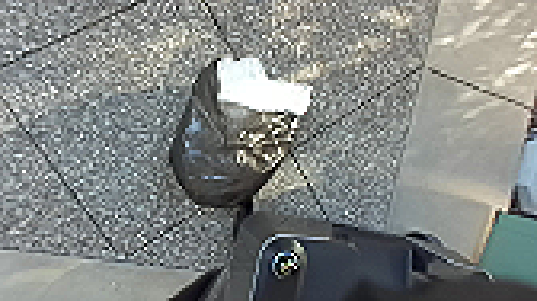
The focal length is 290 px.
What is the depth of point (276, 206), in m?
0.95
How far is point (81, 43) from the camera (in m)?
0.77
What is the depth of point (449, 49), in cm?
112.6
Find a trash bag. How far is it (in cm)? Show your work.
Pixel: (244, 110)
Edge pixels: (206, 202), (261, 69)
Size in the image = √((261 − 206)² + (202 − 69)²) = 144 px
Real size ≈ 36.1 cm
Depth = focal length × real size ÷ size in the image = 290 × 36.1 ÷ 144 = 72.7 cm
